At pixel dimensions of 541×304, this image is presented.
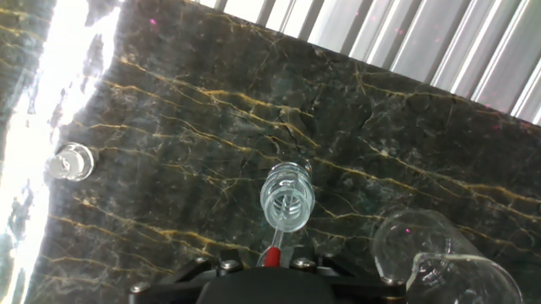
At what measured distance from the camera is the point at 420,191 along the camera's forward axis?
35.5 cm

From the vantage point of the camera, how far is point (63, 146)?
0.368 metres

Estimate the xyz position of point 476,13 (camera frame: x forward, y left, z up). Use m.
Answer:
(0.328, -0.174, 0.116)

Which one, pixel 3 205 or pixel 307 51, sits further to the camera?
pixel 3 205

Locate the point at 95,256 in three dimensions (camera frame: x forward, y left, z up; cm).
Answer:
(38.6, 17.8, -10.9)

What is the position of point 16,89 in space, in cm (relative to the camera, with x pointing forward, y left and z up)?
(36.0, 24.1, 5.6)

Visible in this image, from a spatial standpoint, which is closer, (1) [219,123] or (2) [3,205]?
(1) [219,123]

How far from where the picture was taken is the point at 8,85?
36.0 cm

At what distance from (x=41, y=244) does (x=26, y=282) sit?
0.048 meters

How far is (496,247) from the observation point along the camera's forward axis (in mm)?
360

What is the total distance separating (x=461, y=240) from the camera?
1.164 feet

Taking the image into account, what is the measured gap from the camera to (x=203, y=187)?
0.367m

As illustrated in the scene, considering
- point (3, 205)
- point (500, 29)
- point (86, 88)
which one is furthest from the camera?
point (3, 205)

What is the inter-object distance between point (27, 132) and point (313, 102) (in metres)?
0.274

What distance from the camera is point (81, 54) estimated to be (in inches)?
13.82

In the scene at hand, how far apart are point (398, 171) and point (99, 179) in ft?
0.935

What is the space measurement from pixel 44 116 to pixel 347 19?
0.295 meters

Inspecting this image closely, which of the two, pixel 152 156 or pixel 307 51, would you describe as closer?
pixel 307 51

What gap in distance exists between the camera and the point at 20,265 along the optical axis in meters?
0.393

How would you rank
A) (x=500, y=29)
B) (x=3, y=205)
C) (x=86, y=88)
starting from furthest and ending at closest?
(x=3, y=205) > (x=86, y=88) > (x=500, y=29)

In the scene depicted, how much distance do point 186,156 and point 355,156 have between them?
159 mm

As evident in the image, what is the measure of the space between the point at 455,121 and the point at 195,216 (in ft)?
0.842

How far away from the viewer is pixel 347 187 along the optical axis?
14.13 inches
